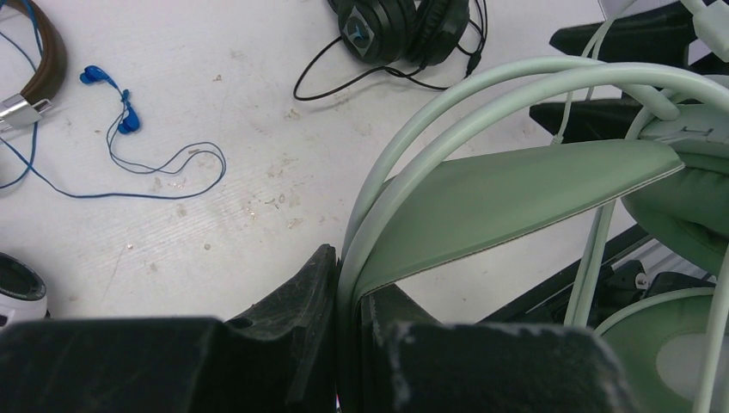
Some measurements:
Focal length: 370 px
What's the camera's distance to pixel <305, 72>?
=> The camera is 470 mm from pixel <305, 72>.
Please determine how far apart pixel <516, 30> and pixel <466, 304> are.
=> Around 430 mm.
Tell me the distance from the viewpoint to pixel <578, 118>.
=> Its depth is about 255 mm.
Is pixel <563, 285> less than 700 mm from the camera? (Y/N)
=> Y.
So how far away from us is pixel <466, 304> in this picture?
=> The depth is 512 mm.
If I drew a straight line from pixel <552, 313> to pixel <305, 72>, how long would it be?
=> 490 mm
